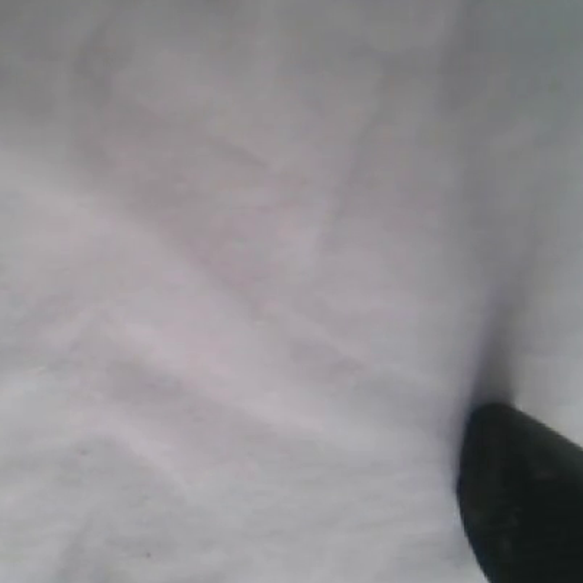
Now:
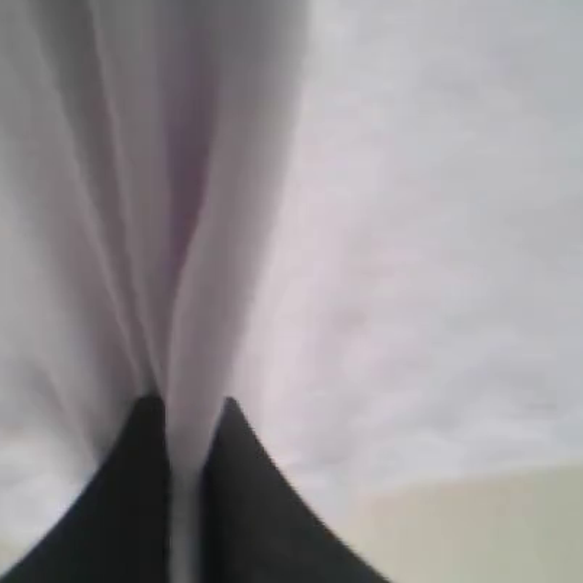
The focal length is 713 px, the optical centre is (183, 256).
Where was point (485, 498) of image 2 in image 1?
out of view
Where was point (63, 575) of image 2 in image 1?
on the gripper
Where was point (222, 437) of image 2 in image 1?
on the gripper
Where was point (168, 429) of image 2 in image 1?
on the gripper
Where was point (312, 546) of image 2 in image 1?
on the gripper
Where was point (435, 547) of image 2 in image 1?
out of view
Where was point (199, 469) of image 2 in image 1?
on the gripper
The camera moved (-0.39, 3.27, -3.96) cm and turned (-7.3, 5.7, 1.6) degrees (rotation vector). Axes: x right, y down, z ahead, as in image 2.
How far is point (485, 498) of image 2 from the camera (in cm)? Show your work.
Match in image 1: out of view, so can't triangulate
Depth by eye: about 20.3 cm
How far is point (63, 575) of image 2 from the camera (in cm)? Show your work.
Match in image 1: it moves with the camera, so can't triangulate
Depth by eye: about 6.9 cm
